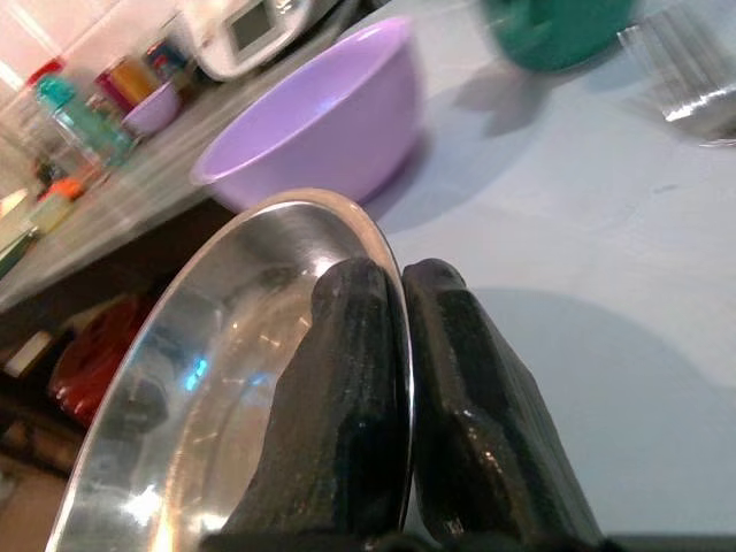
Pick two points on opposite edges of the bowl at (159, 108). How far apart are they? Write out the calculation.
True span ≈ 12.4 cm
Edge pixels: (134, 130), (177, 94)
Span in pixels = √((177 - 134)² + (130 - 94)²) = 56 px
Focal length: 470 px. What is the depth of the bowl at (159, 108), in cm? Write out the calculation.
Distance = focal length · true span / span in pixels = 470 · 12.4 / 56 = 104.1 cm
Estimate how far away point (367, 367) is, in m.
0.064
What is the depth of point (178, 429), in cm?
18.7
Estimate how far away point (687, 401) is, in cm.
10.2
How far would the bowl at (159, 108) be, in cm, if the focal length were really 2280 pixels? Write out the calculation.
Distance = focal length · true span / span in pixels = 2280 · 12.4 / 56 = 504.9 cm
